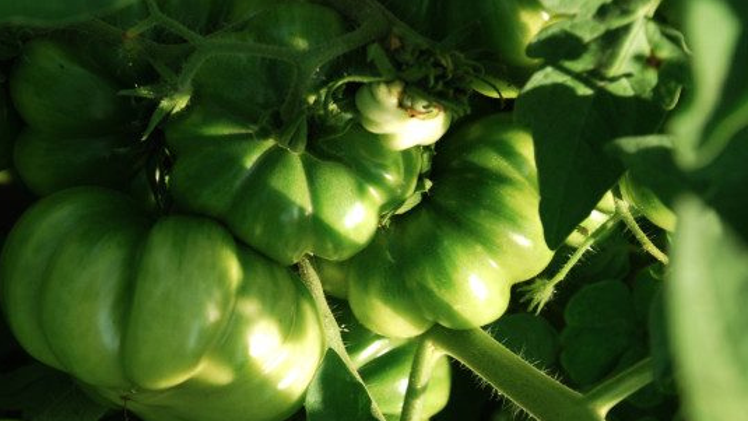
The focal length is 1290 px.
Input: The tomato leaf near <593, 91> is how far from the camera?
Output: 370 millimetres
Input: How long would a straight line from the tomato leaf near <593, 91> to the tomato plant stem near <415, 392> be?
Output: 125 millimetres
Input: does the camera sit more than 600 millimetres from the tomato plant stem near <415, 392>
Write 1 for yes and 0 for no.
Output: 0
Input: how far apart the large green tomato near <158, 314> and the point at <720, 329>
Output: 186 millimetres
